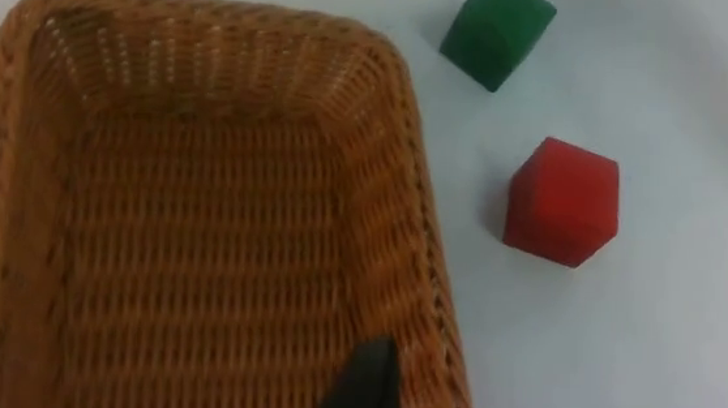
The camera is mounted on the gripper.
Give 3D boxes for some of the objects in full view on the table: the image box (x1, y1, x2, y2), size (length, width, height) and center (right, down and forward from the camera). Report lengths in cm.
- red cube: [504, 138, 618, 267]; [5.1, 4.9, 5.1]; [11.2, 0.2, 46.1] cm

